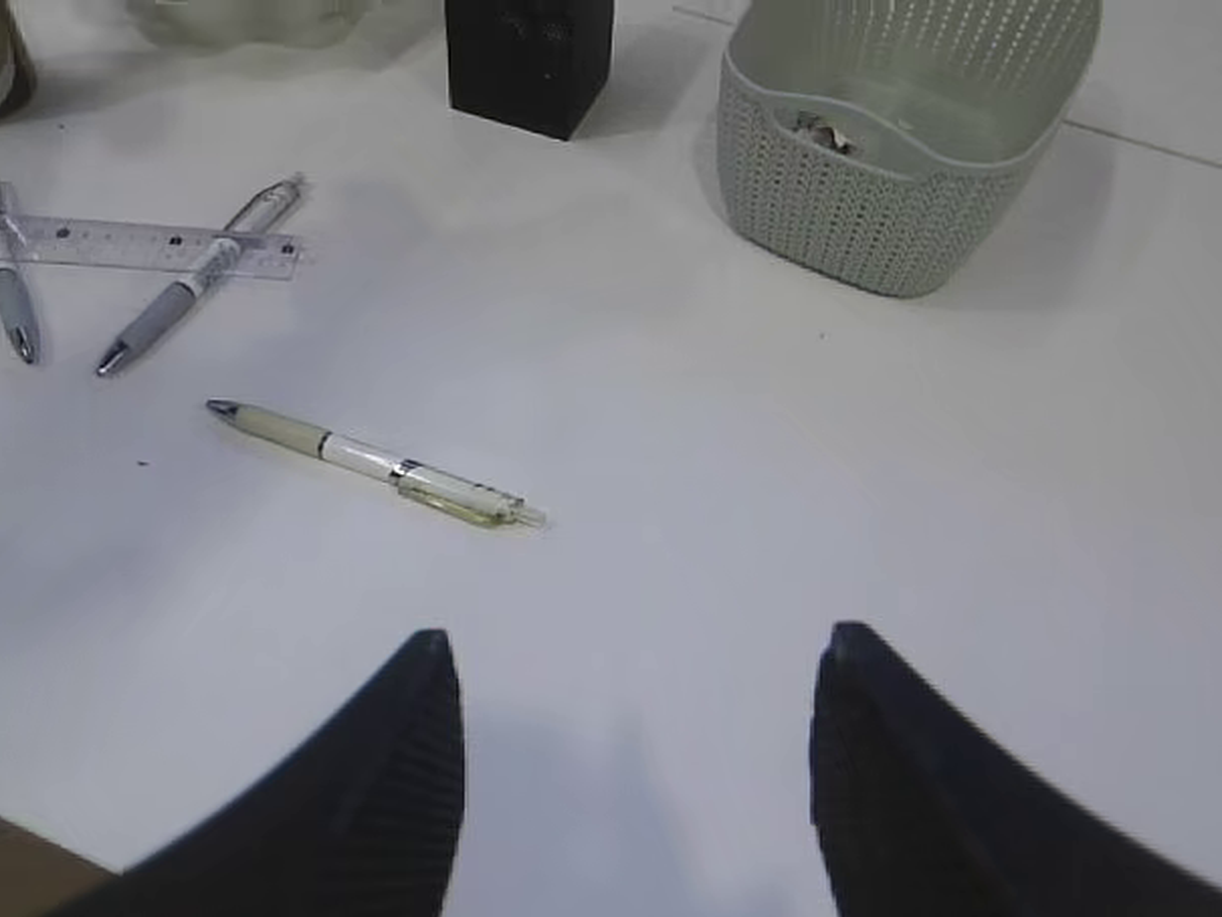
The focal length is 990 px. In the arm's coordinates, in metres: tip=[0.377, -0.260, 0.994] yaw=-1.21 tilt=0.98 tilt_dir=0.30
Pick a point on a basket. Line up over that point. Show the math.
Basket: pixel (885, 126)
Where the gripper would land: (561, 905)
Offset right in the image ~ 0.128 m
Offset up in the image ~ 0.292 m
Image right, in the arm's axes = (cos(yaw), sin(yaw)) = (cos(-1.21), sin(-1.21)) = (0.353, -0.936)
Image up, in the arm's axes = (-sin(yaw), cos(yaw)) = (0.936, 0.353)
Move = offset right * image right + offset up * image up = 0.128 * (0.353, -0.936) + 0.292 * (0.936, 0.353) = (0.318, -0.017) m
Goal = tip + move = (0.377, -0.260) + (0.318, -0.017) = (0.695, -0.277) m
Distance to move = sqrt(0.318**2 + (-0.017)**2) = 0.318 m
Lined up before moving (within 0.02 m)? 0.318 >= 0.02, so no
